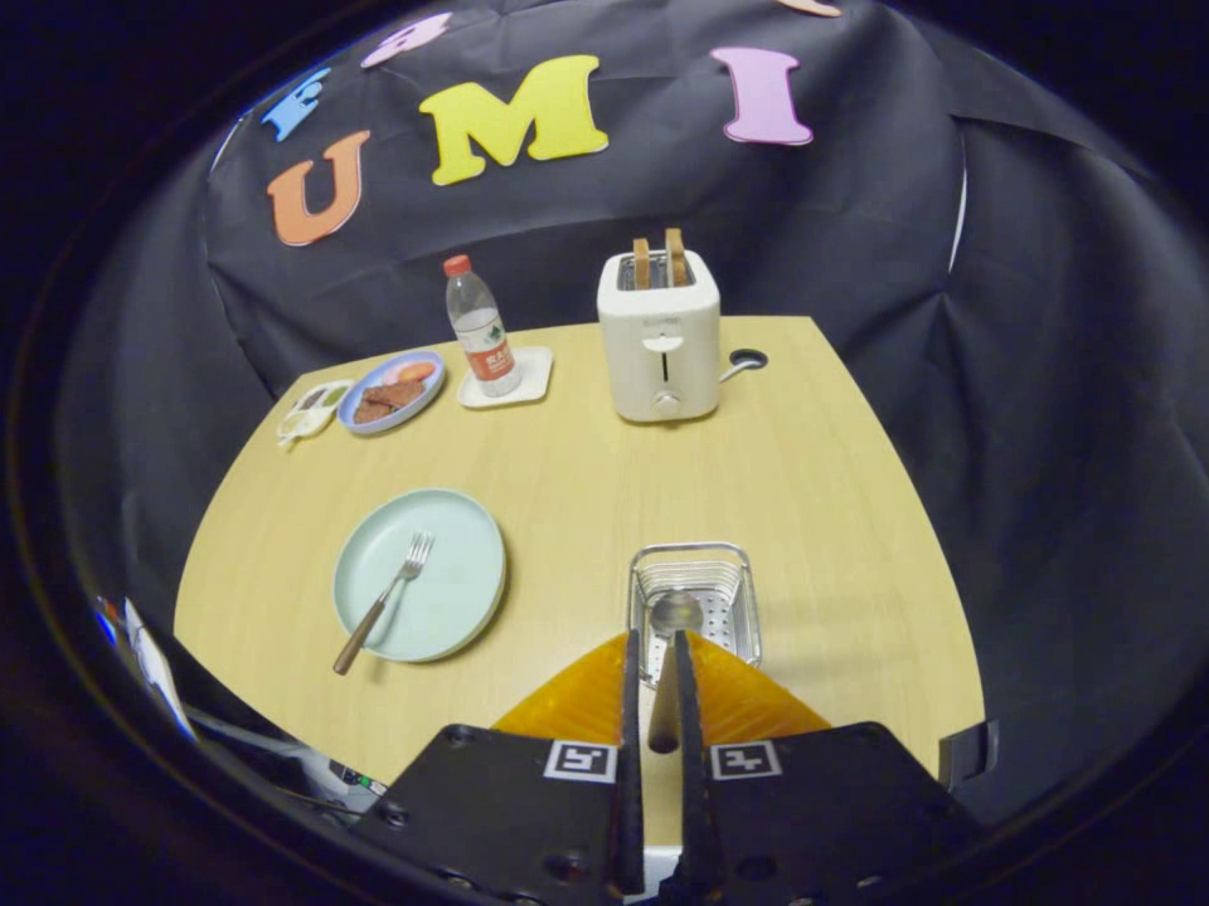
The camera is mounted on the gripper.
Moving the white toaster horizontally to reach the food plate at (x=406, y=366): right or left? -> left
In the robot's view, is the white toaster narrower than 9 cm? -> no
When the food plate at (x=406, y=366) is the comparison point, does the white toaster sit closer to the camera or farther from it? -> closer
